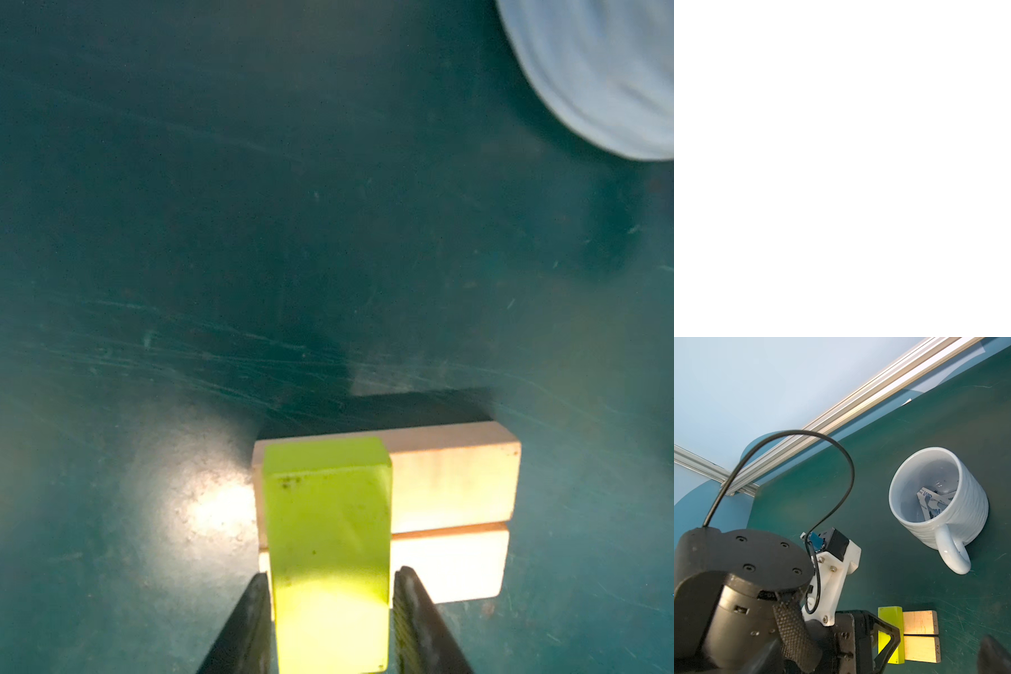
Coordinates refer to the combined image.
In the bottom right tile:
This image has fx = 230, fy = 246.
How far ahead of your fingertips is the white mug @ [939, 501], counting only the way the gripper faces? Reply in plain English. The approach-axis offset between the TCP and the white mug @ [939, 501] is 23.1 centimeters.
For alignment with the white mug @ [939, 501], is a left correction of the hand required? nope
